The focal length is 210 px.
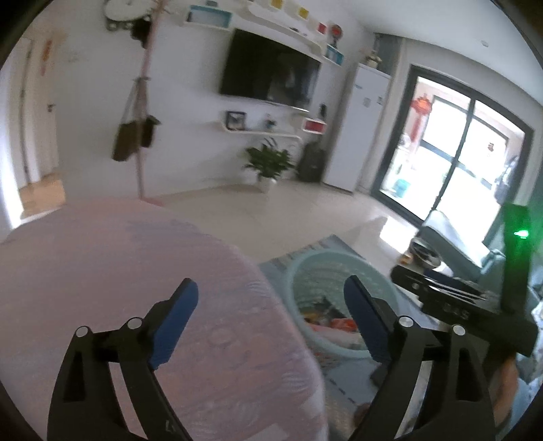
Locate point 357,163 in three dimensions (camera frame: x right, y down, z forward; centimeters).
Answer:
(111.9, -79.0, 247.9)

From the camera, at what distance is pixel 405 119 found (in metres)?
2.27

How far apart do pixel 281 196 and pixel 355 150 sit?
3.884 ft

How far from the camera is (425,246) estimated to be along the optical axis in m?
1.04

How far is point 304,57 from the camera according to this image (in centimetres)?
159.8

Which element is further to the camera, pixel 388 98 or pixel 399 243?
pixel 388 98

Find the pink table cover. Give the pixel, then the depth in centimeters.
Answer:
(102,271), 19.3 centimeters

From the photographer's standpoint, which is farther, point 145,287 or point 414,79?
point 414,79

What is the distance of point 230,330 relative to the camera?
19.3cm

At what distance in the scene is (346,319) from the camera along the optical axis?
17.27 inches

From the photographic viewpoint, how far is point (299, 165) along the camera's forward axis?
2.54 metres

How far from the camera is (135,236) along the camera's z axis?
25.6 cm

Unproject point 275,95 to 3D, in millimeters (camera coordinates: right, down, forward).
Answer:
(35, -1230, 1731)

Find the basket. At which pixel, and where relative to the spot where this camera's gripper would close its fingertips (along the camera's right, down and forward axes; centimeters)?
(305, 271), offset (7.8, 7.3, 33.3)

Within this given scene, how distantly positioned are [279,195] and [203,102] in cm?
117.9

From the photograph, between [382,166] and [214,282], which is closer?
[214,282]

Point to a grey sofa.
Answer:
(458, 244)

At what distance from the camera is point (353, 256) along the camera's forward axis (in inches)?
18.57

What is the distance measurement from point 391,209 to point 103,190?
338.3cm

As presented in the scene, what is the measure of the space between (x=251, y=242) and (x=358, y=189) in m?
2.14

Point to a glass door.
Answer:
[458,142]
